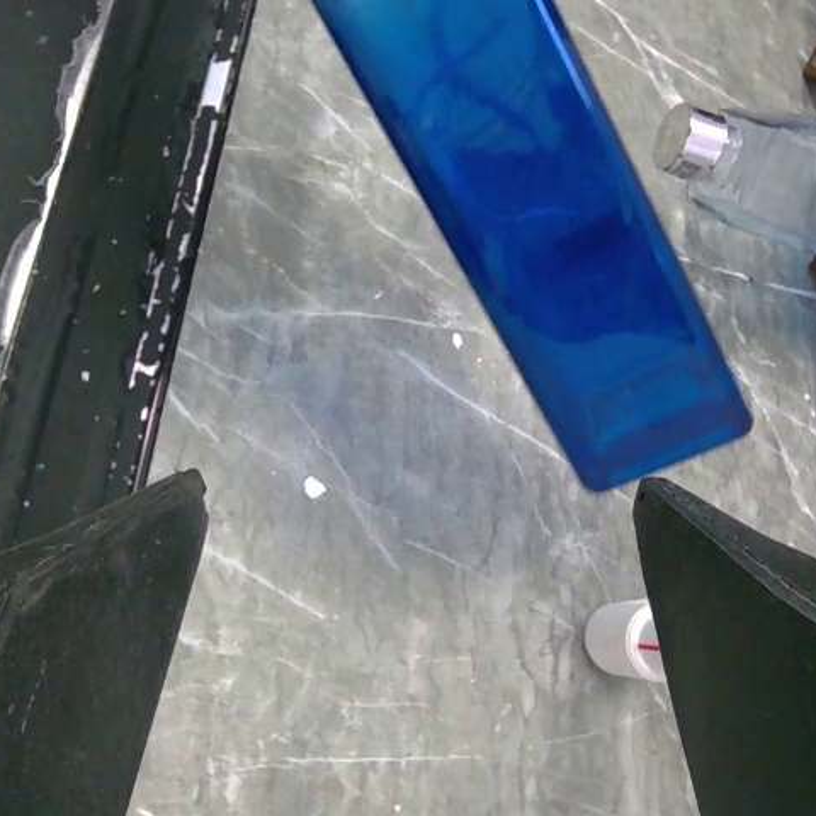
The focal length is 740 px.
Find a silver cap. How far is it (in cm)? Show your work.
Location: (692, 136)
Opposite edges: (660, 131), (720, 155)
Apparent span = √((720 − 660)² + (155 − 131)²) = 65 px
Actual span ≈ 3.2 cm
Distance = focal length × actual span / apparent span = 740 × 3.2 / 65 = 36.4 cm
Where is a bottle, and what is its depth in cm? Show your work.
Location: (468, 68)
Opposite edges: (456, 257), (629, 161)
Apparent span = √((629 − 456)² + (257 − 161)²) = 198 px
Actual span ≈ 5.7 cm
Distance = focal length × actual span / apparent span = 740 × 5.7 / 198 = 21.3 cm
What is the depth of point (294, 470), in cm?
34.1
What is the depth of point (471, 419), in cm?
37.6
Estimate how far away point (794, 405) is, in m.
0.446
